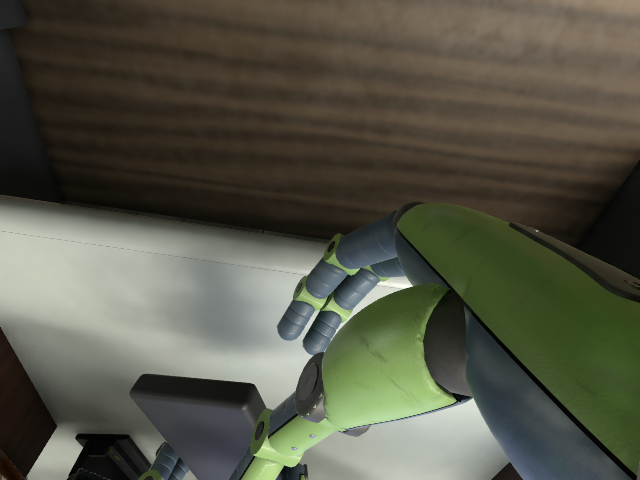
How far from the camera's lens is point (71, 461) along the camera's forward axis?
0.526m

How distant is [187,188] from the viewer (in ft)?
4.452

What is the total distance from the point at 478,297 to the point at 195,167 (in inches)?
52.97

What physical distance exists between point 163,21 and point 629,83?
134.7 cm

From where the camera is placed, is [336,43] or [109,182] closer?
[336,43]

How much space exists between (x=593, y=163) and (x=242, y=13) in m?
1.195

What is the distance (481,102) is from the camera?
112.5 cm

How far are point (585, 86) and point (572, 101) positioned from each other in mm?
48

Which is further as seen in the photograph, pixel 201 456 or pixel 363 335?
pixel 201 456

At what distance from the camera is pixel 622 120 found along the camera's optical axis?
1.135m

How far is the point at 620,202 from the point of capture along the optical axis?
1.255m

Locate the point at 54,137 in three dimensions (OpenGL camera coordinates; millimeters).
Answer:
(-907, 350, -1263)

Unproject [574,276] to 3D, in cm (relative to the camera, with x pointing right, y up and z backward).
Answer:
(4.5, -0.6, -6.5)

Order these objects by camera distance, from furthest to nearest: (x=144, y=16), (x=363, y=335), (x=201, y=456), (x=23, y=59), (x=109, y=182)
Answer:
(x=109, y=182) > (x=23, y=59) > (x=144, y=16) > (x=201, y=456) > (x=363, y=335)

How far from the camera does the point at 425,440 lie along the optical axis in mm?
438

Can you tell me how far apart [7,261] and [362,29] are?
1.013 m

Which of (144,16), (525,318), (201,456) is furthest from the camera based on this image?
(144,16)

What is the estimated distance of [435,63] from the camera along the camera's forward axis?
106.6cm

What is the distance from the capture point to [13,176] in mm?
1167

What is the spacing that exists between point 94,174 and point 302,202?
761 millimetres

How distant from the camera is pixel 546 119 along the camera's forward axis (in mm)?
1145

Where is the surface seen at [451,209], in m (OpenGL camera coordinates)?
(0.038, 0.009, -0.107)

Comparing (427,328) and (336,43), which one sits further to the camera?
(336,43)
